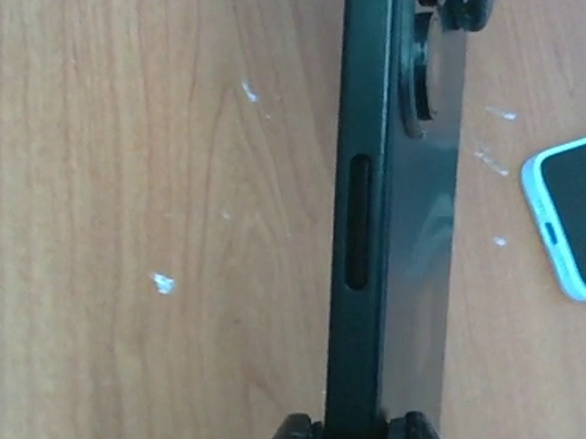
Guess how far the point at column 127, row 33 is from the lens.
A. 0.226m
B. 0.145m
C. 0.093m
A. 0.226m
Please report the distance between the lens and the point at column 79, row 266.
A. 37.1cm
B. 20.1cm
B. 20.1cm
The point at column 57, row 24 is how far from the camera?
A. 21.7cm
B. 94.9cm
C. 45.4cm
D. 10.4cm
A. 21.7cm
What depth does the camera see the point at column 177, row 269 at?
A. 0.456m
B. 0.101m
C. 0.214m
C. 0.214m
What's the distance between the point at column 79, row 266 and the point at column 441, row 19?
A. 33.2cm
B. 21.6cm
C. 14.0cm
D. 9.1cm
C. 14.0cm
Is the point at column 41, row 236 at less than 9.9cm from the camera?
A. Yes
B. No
B. No
